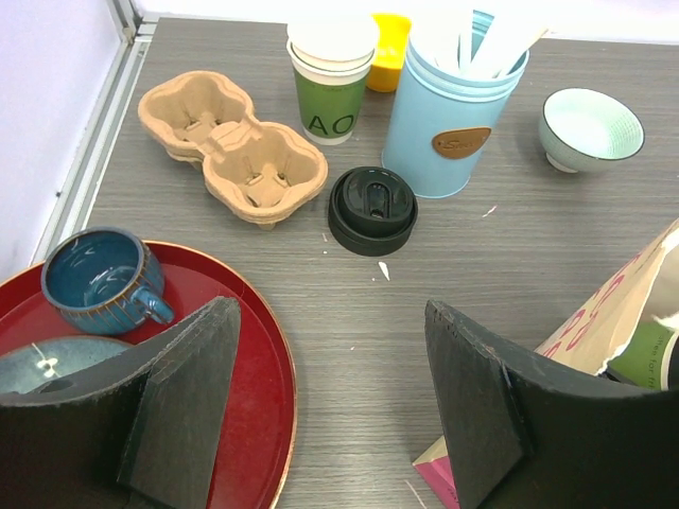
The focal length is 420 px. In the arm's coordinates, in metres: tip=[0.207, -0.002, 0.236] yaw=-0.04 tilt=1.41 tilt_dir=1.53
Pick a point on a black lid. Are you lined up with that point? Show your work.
Black lid: at (373, 204)
Where the gripper would land if lowered straight down: (319, 417)
Gap right in the picture ≈ 0.048 m
Gap up in the picture ≈ 0.189 m
Picture right, in the arm's axes = (cos(yaw), sin(yaw)) = (cos(-0.04), sin(-0.04)) = (0.999, -0.040)
Picture up, in the arm's axes = (-sin(yaw), cos(yaw)) = (0.040, 0.999)
Move = gap right × picture right + gap up × picture up = 0.048 × (0.999, -0.040) + 0.189 × (0.040, 0.999) = (0.056, 0.187) m
New position = tip + move = (0.207, -0.002) + (0.056, 0.187) = (0.263, 0.185) m
Length of the move = √(0.056² + 0.187²) = 0.195 m
Lined up (within 0.02 m)? 0.195 ≥ 0.02, so no
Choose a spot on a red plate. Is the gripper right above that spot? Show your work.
Red plate: at (260, 423)
Where the gripper would land if lowered straight down: (319, 417)
Gap right in the picture ≈ -0.047 m
Gap up in the picture ≈ -0.006 m
Picture right, in the arm's axes = (cos(yaw), sin(yaw)) = (cos(-0.04), sin(-0.04)) = (0.999, -0.040)
Picture up, in the arm's axes = (-sin(yaw), cos(yaw)) = (0.040, 0.999)
Move = gap right × picture right + gap up × picture up = -0.047 × (0.999, -0.040) + (-0.006) × (0.040, 0.999) = (-0.047, -0.004) m
New position = tip + move = (0.207, -0.002) + (-0.047, -0.004) = (0.160, -0.006) m
Length of the move = √((-0.047)² + (-0.004)²) = 0.047 m
Lined up (within 0.02 m)? 0.047 ≥ 0.02, so no
